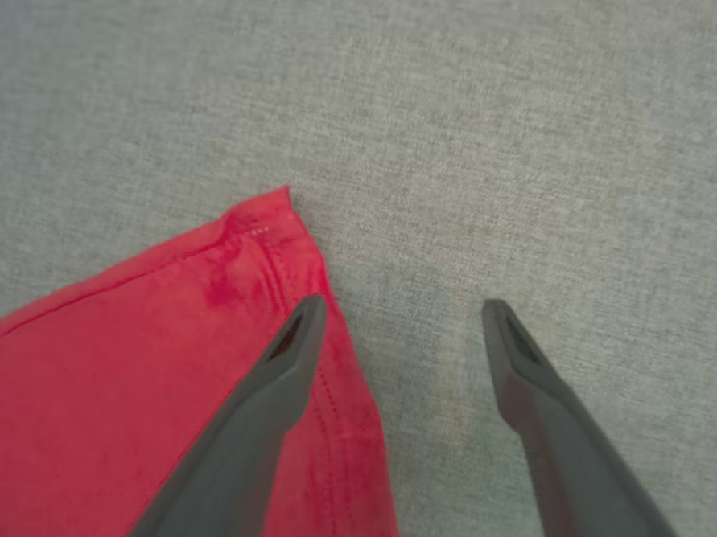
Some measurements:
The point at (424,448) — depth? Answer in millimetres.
123 mm

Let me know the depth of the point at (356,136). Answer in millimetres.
129 mm

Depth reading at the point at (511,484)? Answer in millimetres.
119 mm

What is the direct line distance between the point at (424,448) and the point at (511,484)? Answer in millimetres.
29 mm

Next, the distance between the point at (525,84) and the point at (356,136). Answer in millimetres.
57 mm

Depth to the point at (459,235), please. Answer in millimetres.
123 mm

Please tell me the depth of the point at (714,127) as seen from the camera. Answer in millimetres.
116 mm

